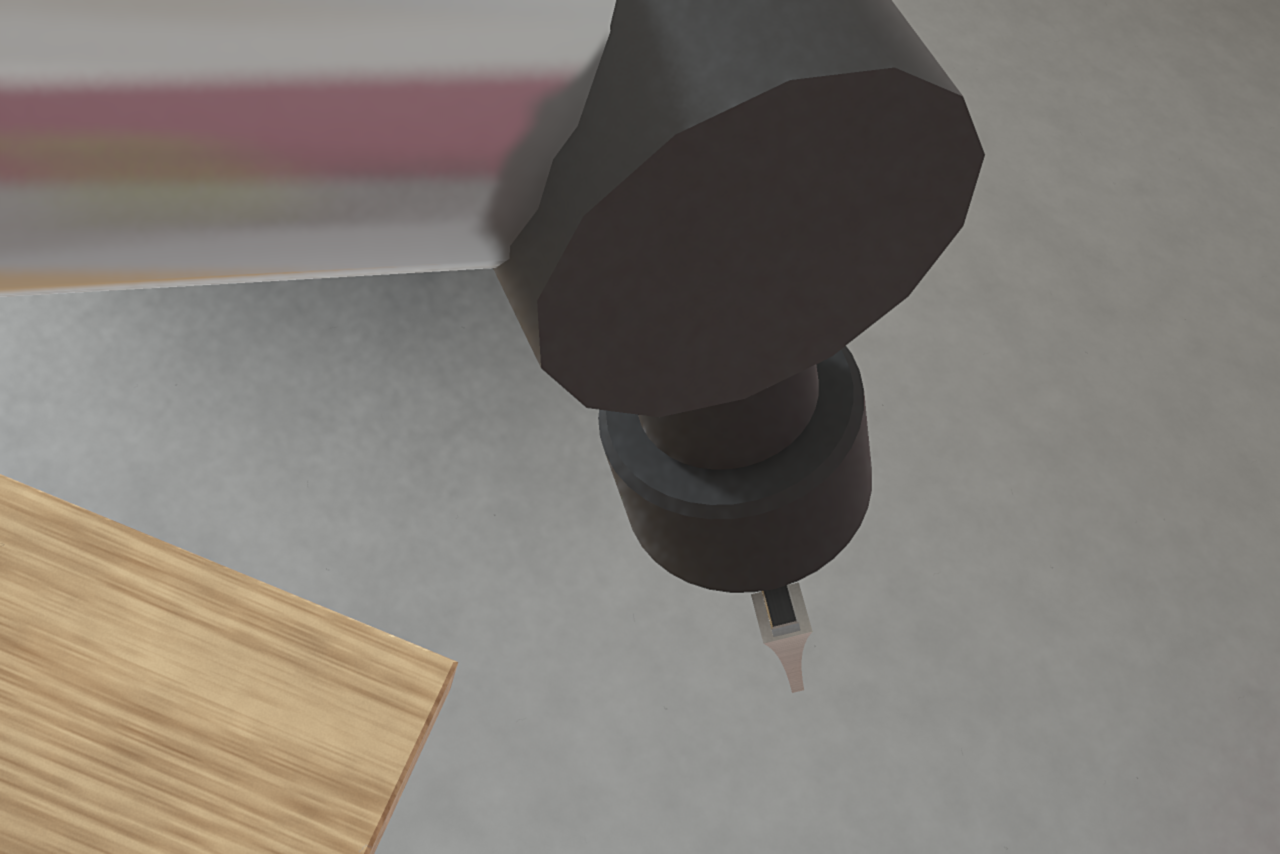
Check whether the distance from the camera to the spot at <386, 590> is below 0.71 m.
No.
Check whether the distance from the camera to the spot at <417, 265> is below 0.58 m.
Yes.
Check whether the distance from the camera to the spot at <840, 83> is below 0.2 m.
No.
Check whether the distance from the camera to the spot at <262, 9> is below 0.1 m.
No.
Check whether the distance from the camera to the spot at <431, 506> is below 4 m.
Yes.
Check whether the distance from the camera to the spot at <1063, 725> is below 3 m.
Yes.
